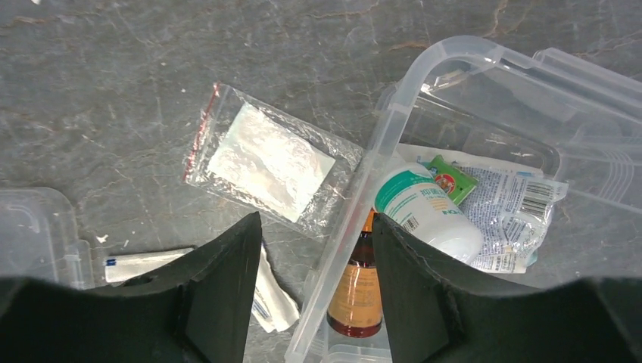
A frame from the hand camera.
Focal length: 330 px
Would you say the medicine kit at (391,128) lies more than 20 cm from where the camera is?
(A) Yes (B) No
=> (B)
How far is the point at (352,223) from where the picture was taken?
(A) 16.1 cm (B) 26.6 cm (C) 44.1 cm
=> (A)
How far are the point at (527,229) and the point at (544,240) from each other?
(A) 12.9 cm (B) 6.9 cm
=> (B)
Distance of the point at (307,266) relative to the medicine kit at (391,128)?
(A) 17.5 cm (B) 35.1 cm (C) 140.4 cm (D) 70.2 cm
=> (A)
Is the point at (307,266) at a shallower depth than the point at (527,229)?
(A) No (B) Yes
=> (A)
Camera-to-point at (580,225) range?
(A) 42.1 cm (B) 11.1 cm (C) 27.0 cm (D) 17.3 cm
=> (C)
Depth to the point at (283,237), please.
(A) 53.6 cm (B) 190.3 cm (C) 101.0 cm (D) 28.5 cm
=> (D)
